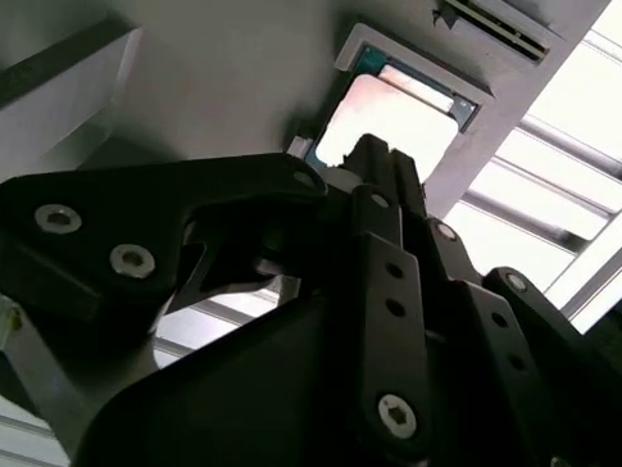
Question: How distant is point (163,113) from point (326,177) (mm)? Number only.
Answer: 101

Question: Could you estimate how far the cpu is from the camera (mm)? Number only.
Answer: 180

Question: Please report the distance between the lens and point (298,146). Use mm. Number only.
Answer: 193

